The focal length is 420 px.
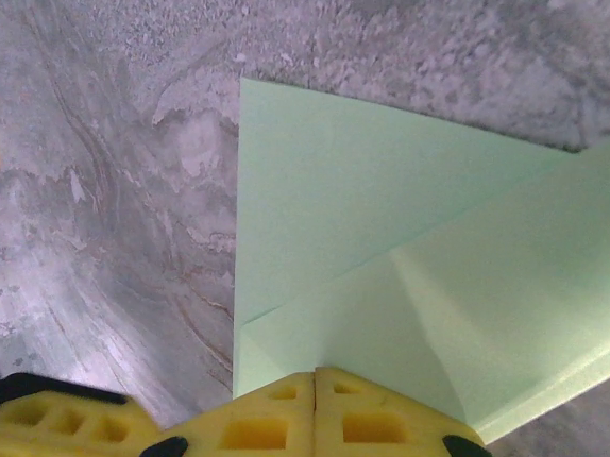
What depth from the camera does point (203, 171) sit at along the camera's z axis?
0.375 feet

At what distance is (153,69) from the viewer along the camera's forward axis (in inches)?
4.83

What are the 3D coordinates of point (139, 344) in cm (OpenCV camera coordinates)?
(-7.8, 5.5, 19.5)

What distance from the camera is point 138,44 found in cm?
12.6

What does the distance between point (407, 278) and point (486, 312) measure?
0.014 meters

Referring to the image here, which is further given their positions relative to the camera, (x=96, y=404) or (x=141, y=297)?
(x=141, y=297)

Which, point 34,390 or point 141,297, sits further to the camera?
point 141,297

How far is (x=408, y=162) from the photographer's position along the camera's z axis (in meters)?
0.065

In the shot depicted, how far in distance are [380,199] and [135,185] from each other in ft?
0.367

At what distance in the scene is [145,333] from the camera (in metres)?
0.185

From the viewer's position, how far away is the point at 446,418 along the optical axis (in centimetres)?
6.8

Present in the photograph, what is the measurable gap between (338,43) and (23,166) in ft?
1.057

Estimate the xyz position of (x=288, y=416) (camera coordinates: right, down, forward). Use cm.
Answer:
(-0.3, 3.2, 7.0)

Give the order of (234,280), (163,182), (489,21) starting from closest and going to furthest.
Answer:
(489,21), (234,280), (163,182)

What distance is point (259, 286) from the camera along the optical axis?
0.105 metres

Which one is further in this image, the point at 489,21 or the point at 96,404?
the point at 96,404

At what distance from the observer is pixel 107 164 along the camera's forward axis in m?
0.170

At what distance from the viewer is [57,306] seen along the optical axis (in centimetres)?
34.1

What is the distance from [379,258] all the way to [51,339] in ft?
1.453

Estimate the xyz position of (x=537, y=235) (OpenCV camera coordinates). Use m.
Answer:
(0.030, 0.001, 0.053)

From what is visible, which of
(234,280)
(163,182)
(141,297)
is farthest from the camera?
(141,297)

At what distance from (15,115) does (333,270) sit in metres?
0.305

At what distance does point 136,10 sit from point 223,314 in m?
0.093
